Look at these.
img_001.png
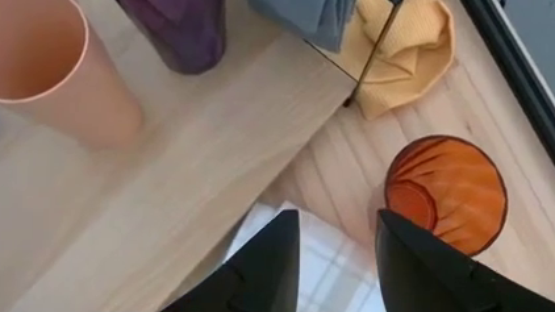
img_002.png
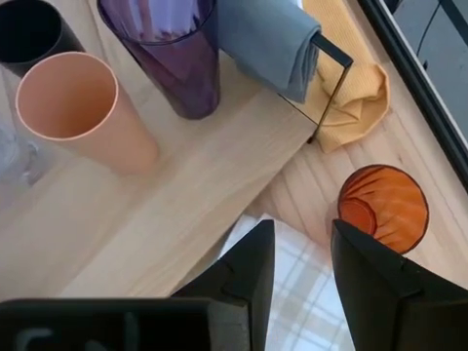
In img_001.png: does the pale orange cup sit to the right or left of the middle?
Left.
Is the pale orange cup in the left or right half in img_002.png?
Left.
